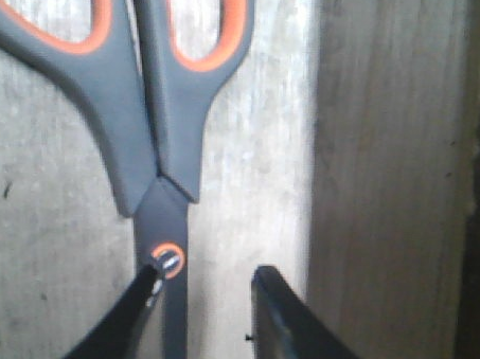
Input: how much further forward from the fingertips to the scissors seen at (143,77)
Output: About 1.9 in.
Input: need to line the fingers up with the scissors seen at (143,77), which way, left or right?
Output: Left.
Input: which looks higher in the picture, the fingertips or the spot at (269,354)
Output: The fingertips.
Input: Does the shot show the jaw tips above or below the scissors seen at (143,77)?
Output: Below.
